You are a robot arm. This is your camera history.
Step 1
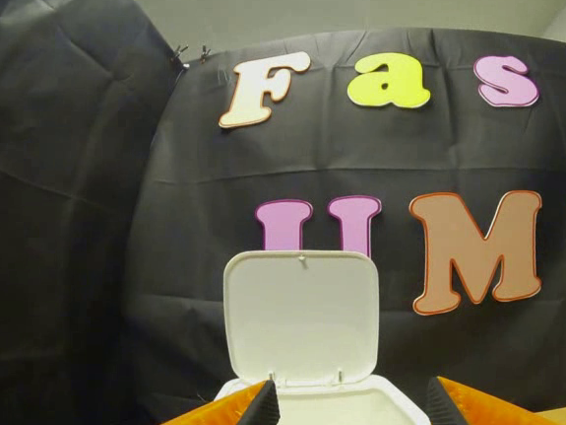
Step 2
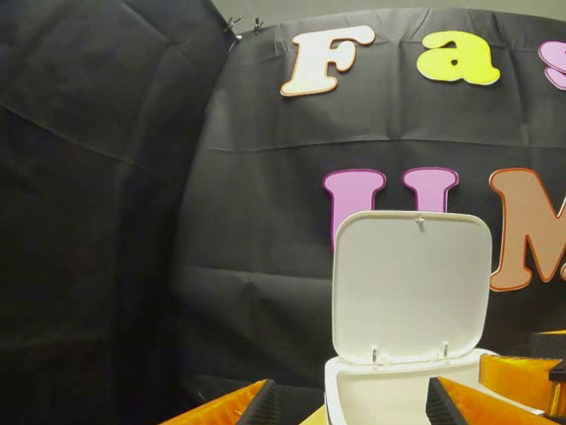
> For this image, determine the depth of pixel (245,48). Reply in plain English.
0.930 m, roughly.
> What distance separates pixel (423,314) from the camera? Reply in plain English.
The depth is 0.304 m.
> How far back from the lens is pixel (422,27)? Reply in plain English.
I'd estimate 0.712 m.
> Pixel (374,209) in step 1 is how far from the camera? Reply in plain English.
That's 0.691 m.
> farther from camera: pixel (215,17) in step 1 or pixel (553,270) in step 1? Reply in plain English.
That's pixel (215,17) in step 1.
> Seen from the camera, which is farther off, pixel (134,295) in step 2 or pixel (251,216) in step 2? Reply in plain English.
That's pixel (251,216) in step 2.
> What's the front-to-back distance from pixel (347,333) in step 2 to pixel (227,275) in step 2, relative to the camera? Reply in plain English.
0.471 m behind.
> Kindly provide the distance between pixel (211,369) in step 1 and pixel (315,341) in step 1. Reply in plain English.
About 0.536 m apart.
